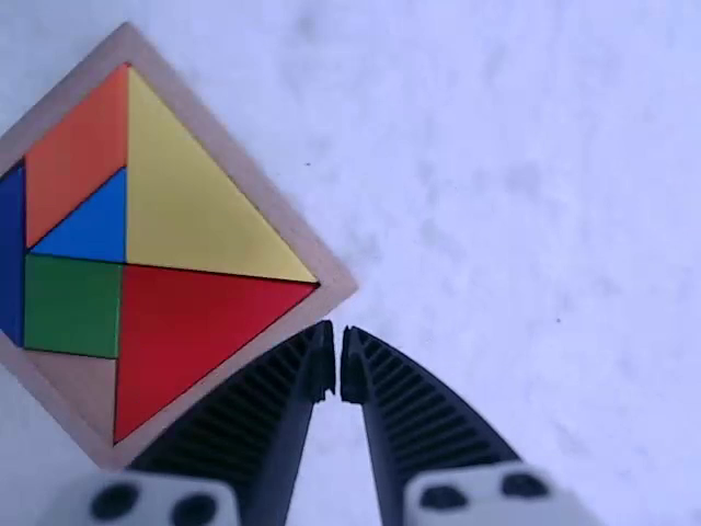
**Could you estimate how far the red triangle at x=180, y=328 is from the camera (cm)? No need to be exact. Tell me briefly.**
Roughly 18 centimeters.

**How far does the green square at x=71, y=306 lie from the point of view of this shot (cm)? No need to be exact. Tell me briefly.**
Around 17 centimeters.

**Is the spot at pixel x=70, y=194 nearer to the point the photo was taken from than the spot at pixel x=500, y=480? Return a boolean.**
false

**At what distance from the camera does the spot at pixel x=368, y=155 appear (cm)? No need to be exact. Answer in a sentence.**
The spot at pixel x=368, y=155 sits about 17 centimeters away.

